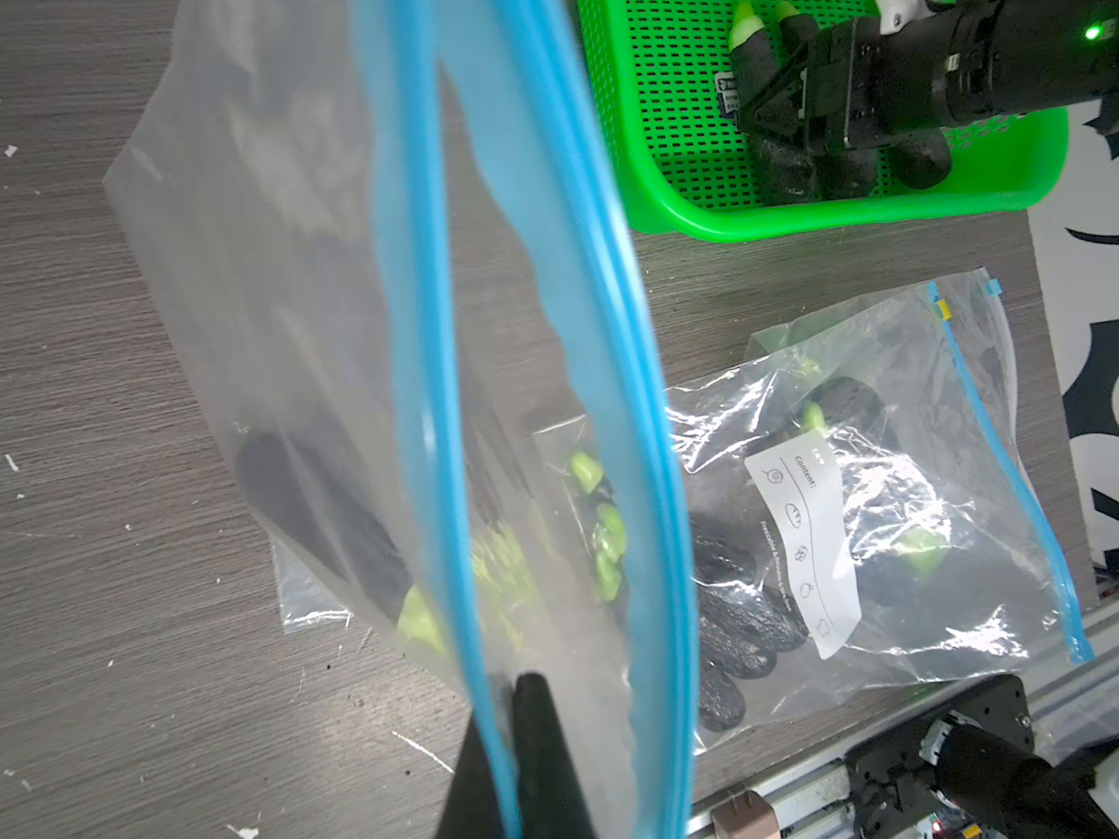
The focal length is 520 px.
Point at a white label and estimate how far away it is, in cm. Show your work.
Location: (797, 475)
Edges: (783, 442), (852, 631)
Size in the image = sqrt((852 - 783)^2 + (631 - 442)^2) = 201 px
Actual size ≈ 13.2 cm
Depth = focal length * actual size / size in the image = 520 * 13.2 / 201 = 34.1 cm
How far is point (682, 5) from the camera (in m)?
0.405
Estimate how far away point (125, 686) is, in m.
0.297
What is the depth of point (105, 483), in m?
0.297
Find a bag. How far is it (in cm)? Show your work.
Location: (885, 569)
Edges: (810, 334), (890, 684)
Size in the image = sqrt((890 - 810)^2 + (684 - 334)^2) = 359 px
Actual size ≈ 24.5 cm
Depth = focal length * actual size / size in the image = 520 * 24.5 / 359 = 35.5 cm
